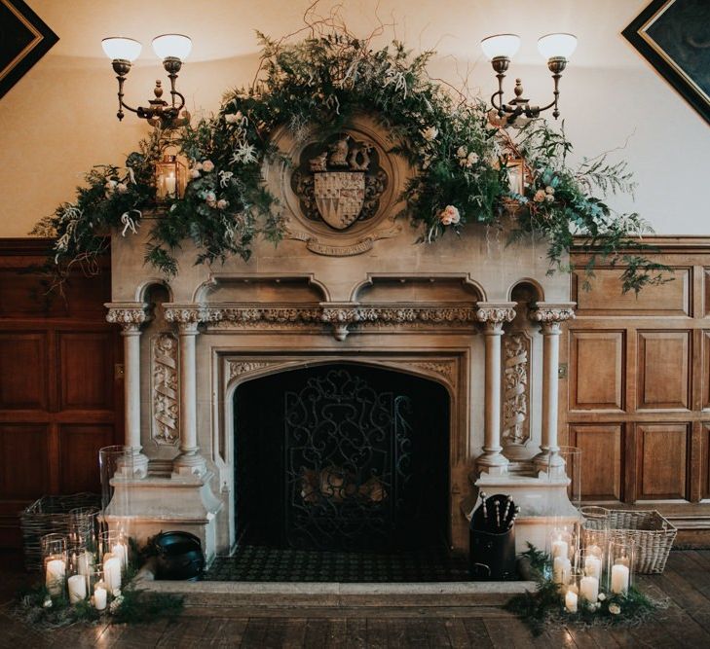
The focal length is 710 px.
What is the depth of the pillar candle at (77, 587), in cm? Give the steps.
Opposite edges: (76, 574), (78, 603)
Actual span ≈ 15.6 cm
Span in pixels = √((78 − 76)² + (603 − 574)²) = 29 px
Depth = focal length × actual span ÷ span in pixels = 710 × 15.6 ÷ 29 = 381.9 cm
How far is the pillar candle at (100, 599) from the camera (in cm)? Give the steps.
Opposite edges: (100, 585), (100, 610)
Actual span ≈ 13.6 cm
Span in pixels = 610 − 585 = 25 px
Depth = focal length × actual span ÷ span in pixels = 710 × 13.6 ÷ 25 = 386.2 cm
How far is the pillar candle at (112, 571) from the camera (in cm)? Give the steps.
Opposite edges: (112, 554), (112, 594)
Actual span ≈ 21.9 cm
Span in pixels = 594 − 554 = 40 px
Depth = focal length × actual span ÷ span in pixels = 710 × 21.9 ÷ 40 = 388.7 cm
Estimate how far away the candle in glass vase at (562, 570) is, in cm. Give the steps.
Opposite edges: (561, 556), (561, 585)
Actual span ≈ 16.0 cm
Span in pixels = 585 − 556 = 29 px
Depth = focal length × actual span ÷ span in pixels = 710 × 16.0 ÷ 29 = 391.7 cm
